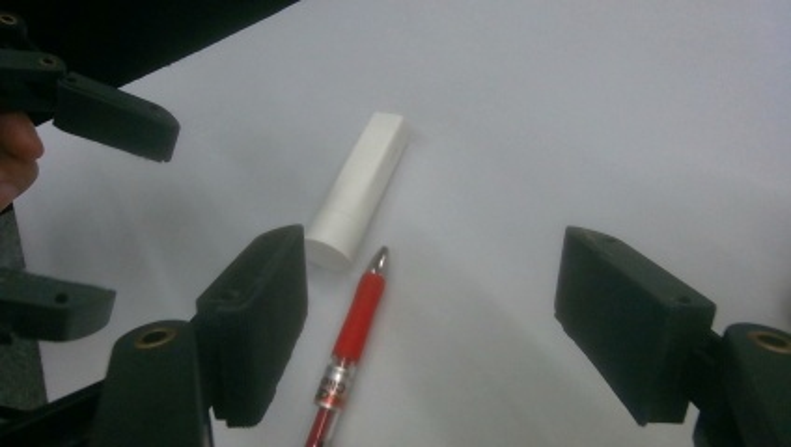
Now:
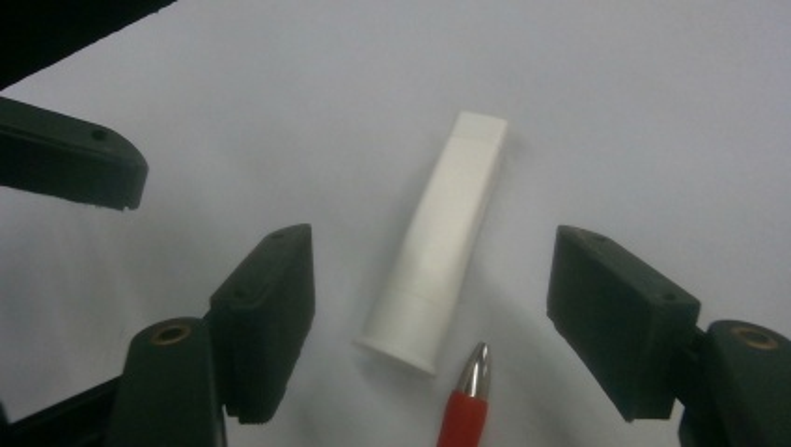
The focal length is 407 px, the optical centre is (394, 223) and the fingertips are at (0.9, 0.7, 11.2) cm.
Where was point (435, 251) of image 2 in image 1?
[352, 186]
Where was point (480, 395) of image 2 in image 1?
[380, 273]
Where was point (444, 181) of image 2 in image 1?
[360, 150]
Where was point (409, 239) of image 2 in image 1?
[337, 182]
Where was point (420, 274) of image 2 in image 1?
[342, 199]
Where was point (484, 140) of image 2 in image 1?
[387, 128]
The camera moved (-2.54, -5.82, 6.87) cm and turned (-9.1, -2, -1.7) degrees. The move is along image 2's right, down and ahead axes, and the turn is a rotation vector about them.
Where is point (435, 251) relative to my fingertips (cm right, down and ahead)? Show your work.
Same point in image 1: (352, 186)
Lens distortion: small
With the camera's turn undone = (352, 186) rotated by (9.1, 2, 1.7) degrees = (367, 118)
Parallax in y = 118 - 251 = -133 px
Pixels from centre = 118 - 223 = -105 px
Depth = (focal length * move down - pixels from centre * move ahead) / parallax = (407 * (-5.82) - (-105) * 6.87) / (-133) = (-2368.74 - (-721.35)) / (-133) = -1647.39 / (-133) = 12.4 cm
Right of the camera = (x - centre x) * depth / focal length = (435 - 394) * 12.4 / 407 = 1.2 cm
Down from the camera = (y - centre y) * depth / focal length = (251 - 223) * 12.4 / 407 = 0.9 cm
From the fingertips = (right, down, depth) - fingertips = (1.2, 0.9, 12.4) - (0.9, 0.7, 11.2) = (0.3, 0.2, 1.2) cm
Between the fingers? maybe
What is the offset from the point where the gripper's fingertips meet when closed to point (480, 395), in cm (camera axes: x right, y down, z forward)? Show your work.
Same point in image 1: (380, 273)
Lens distortion: small
With the camera's turn undone = (380, 273) rotated by (9.1, 2, 1.7) degrees = (394, 208)
Parallax in y = 208 - 395 = -187 px
Pixels from centre = 208 - 223 = -15 px
Depth = (focal length * move down - pixels from centre * move ahead) / parallax = (407 * (-5.82) - (-15) * 6.87) / (-187) = (-2368.74 - (-103.05)) / (-187) = -2265.69 / (-187) = 12.1 cm
Right of the camera = (x - centre x) * depth / focal length = (480 - 394) * 12.1 / 407 = 2.6 cm
Down from the camera = (y - centre y) * depth / focal length = (395 - 223) * 12.1 / 407 = 5.1 cm
From the fingertips = (right, down, depth) - fingertips = (2.6, 5.1, 12.1) - (0.9, 0.7, 11.2) = (1.7, 4.4, 0.9) cm
Between the fingers? no
